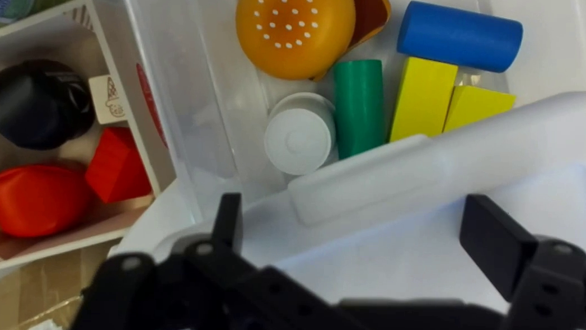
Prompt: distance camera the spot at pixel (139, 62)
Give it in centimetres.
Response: The camera is 24.8 cm from the spot at pixel (139, 62).

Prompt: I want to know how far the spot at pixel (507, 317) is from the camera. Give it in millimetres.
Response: 84 mm from the camera.

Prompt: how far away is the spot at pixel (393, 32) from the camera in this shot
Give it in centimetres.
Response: The spot at pixel (393, 32) sits about 26.0 cm away.

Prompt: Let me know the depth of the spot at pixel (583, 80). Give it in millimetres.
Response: Maybe 256 mm.

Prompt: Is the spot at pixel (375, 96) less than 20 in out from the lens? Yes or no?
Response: yes

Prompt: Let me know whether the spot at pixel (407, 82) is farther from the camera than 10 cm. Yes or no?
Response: yes

